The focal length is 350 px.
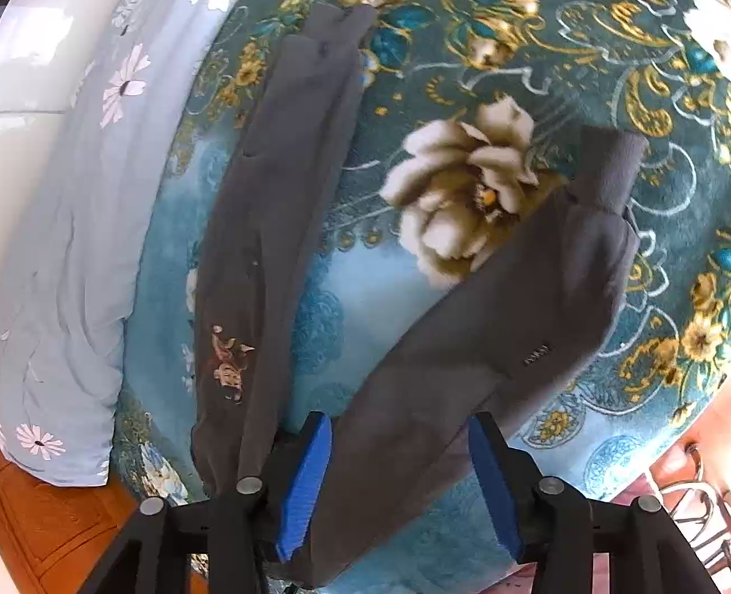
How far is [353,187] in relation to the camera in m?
0.310

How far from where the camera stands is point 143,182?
18.30 inches

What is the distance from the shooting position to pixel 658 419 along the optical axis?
0.200 meters

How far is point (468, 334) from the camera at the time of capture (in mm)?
251

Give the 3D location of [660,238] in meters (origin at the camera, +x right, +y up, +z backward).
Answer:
(0.225, 0.052, -0.192)

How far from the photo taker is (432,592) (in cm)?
32.7

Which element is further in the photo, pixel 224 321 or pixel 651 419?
pixel 224 321

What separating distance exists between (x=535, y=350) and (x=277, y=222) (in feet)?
0.890

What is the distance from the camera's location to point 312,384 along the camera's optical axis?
35.9 centimetres

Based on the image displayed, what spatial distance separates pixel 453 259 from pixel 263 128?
0.247 metres

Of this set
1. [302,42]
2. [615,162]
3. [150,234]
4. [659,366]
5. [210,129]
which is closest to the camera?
[615,162]

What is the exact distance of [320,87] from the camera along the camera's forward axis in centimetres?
30.0

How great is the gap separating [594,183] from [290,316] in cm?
28.5

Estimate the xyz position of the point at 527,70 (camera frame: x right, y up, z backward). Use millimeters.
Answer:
(130, 196, -222)

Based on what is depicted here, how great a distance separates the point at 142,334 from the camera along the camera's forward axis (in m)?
0.534

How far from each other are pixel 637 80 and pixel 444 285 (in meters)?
0.259

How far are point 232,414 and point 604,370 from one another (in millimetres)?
426

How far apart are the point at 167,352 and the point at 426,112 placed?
50.5cm

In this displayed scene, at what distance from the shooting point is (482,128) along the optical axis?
25.0 cm

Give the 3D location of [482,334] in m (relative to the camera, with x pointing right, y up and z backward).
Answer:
(0.087, -0.027, -0.245)

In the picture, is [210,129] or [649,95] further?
[210,129]

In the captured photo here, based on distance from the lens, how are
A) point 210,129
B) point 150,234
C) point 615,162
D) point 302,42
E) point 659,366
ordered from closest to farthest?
point 615,162 < point 659,366 < point 302,42 < point 210,129 < point 150,234

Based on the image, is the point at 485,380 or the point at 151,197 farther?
the point at 151,197
